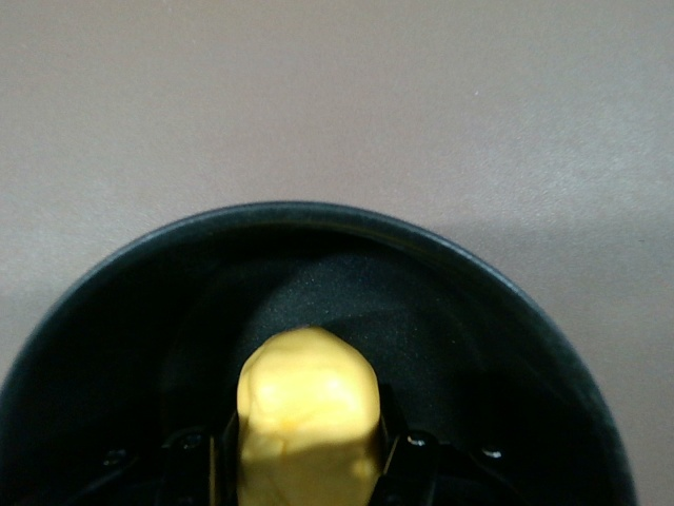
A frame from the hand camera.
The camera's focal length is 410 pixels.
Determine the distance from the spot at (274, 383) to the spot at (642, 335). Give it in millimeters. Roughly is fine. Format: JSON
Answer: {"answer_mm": 158}
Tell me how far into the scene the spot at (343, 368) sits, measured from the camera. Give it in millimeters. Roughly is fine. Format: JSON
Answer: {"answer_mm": 137}
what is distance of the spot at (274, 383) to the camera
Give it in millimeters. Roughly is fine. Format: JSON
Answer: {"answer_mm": 133}
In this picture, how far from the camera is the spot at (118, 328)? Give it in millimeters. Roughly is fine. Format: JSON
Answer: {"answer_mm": 135}
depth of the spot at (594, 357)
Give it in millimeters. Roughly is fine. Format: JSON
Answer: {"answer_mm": 176}
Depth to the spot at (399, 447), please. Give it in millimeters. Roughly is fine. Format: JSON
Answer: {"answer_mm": 111}
